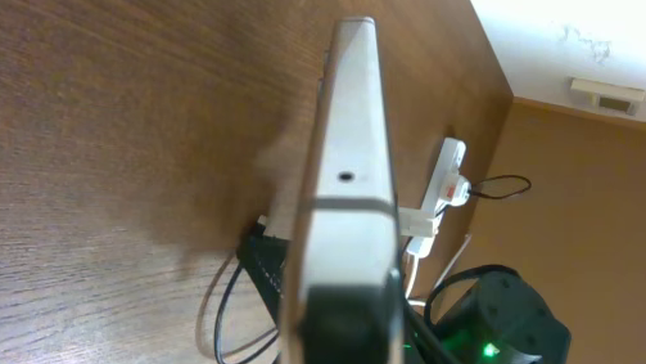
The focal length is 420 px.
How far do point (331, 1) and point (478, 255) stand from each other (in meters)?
0.849

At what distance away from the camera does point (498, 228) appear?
101.0 centimetres

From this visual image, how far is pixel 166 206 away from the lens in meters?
0.284

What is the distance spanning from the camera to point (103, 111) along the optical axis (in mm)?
231

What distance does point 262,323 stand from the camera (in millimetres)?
419

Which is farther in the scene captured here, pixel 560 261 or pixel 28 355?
pixel 560 261

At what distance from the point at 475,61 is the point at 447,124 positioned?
0.127 metres

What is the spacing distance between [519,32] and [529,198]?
1.581ft

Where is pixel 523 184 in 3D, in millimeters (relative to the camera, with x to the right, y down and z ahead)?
(497, 6, 994)

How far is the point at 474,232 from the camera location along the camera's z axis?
1040 millimetres

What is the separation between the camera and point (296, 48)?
1.092 feet

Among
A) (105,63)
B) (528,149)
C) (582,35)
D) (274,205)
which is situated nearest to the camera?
(105,63)

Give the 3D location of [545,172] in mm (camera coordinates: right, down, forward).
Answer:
(542, -22, 970)

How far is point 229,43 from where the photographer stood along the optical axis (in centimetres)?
28.1

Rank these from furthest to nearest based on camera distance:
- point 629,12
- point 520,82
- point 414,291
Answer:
1. point 520,82
2. point 414,291
3. point 629,12

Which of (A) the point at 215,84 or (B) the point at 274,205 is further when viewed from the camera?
(B) the point at 274,205

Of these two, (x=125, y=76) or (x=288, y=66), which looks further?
(x=288, y=66)

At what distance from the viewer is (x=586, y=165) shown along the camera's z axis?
92.2 centimetres

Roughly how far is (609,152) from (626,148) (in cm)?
3.4

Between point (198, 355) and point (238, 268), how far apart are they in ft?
0.256

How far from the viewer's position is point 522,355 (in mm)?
232

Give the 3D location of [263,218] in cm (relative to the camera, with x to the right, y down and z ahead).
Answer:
(-5.0, 3.1, 36.6)

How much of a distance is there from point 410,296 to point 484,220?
35.8 centimetres
